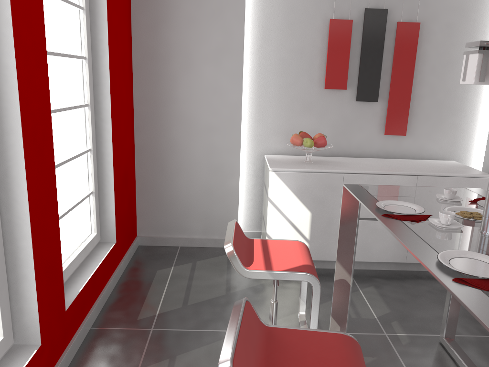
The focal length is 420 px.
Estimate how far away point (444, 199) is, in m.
2.163
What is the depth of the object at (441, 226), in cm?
177.1
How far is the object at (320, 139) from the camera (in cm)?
359.9
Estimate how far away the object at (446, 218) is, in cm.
175.9
